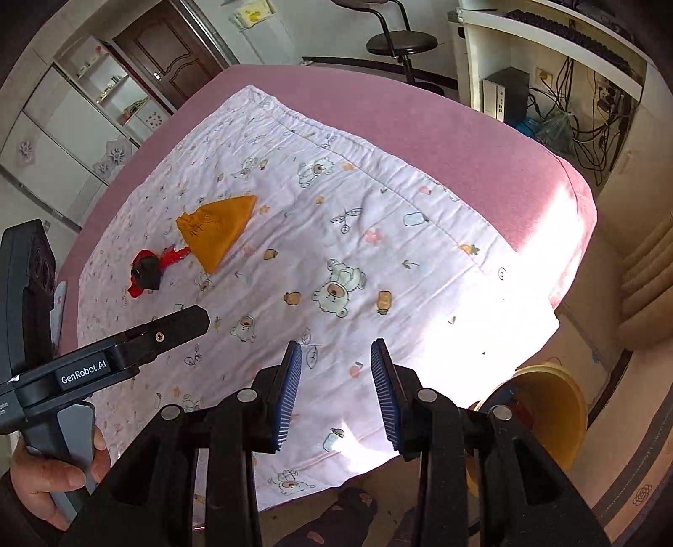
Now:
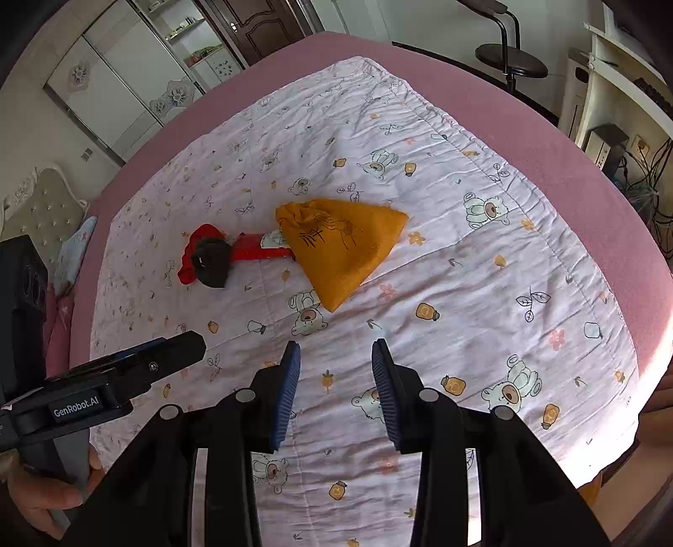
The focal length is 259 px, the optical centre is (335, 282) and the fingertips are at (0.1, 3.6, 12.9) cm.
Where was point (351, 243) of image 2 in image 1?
[221, 227]
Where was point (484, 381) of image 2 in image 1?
[312, 287]
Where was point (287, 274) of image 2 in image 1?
[192, 264]
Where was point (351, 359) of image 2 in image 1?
[227, 303]
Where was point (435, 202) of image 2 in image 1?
[277, 180]
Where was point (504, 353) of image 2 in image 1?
[323, 261]
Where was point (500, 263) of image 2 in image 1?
[319, 201]
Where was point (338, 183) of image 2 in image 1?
[219, 192]
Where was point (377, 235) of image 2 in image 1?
[233, 215]
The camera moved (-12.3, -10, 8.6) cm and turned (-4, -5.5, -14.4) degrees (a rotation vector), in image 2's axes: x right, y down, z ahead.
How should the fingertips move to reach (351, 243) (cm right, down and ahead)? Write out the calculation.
Match in image 1: (221, 227)
Lens distortion: too large to triangulate
Estimated depth ≈ 26.6 cm
Right of the camera = (x - centre x) * depth / focal length = (351 - 335) * 26.6 / 259 = 1.6 cm
Down from the camera = (y - centre y) * depth / focal length = (243 - 282) * 26.6 / 259 = -4.0 cm
From the fingertips = (right, down, depth) - fingertips = (1.6, -4.0, 26.6) - (0.1, 3.6, 12.9) = (1.5, -7.6, 13.7) cm
Would the fingertips close on that exact spot? no
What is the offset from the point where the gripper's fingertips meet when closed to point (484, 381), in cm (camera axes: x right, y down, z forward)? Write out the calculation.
Match in image 1: (312, 287)
Lens distortion: too large to triangulate
Estimated depth ≈ 18.2 cm
Right of the camera ≈ 12.7 cm
Down from the camera ≈ 8.4 cm
From the fingertips = (right, down, depth) - fingertips = (12.7, 8.4, 18.2) - (0.1, 3.6, 12.9) = (12.6, 4.8, 5.3) cm
Would the fingertips close on that exact spot? no
